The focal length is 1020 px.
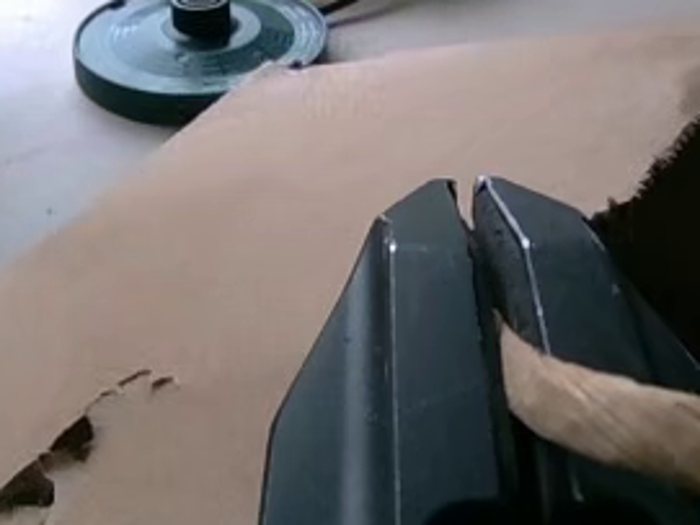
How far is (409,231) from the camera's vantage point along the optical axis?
0.267ft

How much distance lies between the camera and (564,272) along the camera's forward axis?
0.074 metres

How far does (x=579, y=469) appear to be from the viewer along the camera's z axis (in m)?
0.063

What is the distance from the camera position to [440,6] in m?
0.529

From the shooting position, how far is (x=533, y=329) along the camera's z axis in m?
0.069

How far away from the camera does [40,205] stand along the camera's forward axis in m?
0.386

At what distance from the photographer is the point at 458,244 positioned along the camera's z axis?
0.079 m

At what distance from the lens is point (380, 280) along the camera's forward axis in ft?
0.246

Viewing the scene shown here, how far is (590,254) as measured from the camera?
0.076m
